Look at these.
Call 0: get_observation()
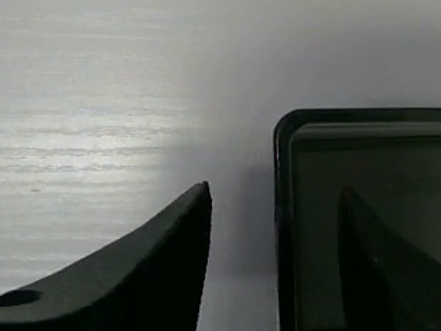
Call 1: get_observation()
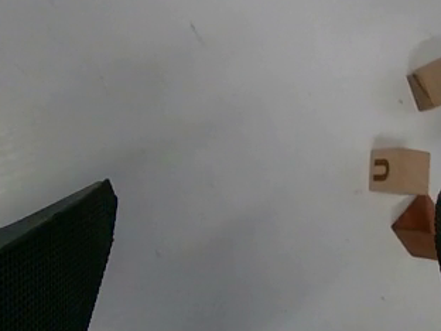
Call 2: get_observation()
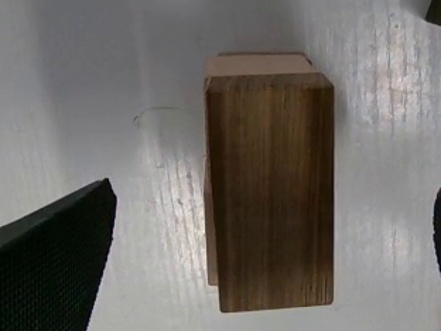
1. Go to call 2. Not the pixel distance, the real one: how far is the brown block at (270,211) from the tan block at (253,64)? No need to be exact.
4 centimeters
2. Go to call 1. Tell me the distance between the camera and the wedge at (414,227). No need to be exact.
37 centimeters
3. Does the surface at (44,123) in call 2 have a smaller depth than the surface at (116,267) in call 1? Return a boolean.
true
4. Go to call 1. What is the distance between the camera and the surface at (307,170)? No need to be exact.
36 centimeters
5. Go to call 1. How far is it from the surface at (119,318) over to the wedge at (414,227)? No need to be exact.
20 centimeters
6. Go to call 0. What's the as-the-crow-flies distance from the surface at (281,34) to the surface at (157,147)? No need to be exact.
5 centimeters
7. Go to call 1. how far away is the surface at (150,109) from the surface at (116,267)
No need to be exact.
9 centimeters
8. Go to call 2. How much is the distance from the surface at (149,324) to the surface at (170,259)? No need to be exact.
3 centimeters
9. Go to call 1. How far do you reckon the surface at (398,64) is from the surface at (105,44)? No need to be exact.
21 centimeters
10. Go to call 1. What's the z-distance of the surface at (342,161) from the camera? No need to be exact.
38 centimeters
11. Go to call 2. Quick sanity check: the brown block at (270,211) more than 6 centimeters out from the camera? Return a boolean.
true
